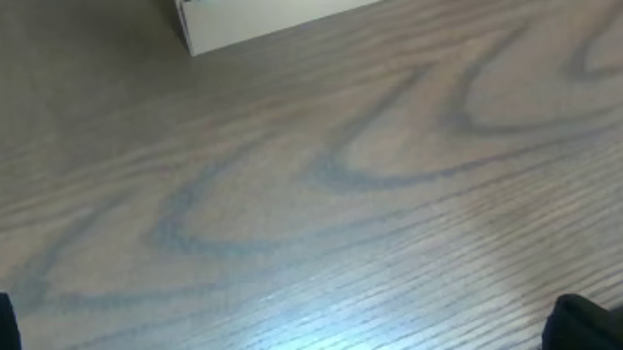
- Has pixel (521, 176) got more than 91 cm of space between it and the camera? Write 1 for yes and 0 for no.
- 0
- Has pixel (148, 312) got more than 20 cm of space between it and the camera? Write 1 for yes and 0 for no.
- 1
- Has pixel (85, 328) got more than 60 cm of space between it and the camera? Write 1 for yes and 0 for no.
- 0
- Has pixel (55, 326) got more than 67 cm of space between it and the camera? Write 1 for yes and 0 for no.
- 0
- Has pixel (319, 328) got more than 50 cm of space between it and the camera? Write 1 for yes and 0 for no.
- 0
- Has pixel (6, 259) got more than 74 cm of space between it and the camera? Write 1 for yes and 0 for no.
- 0
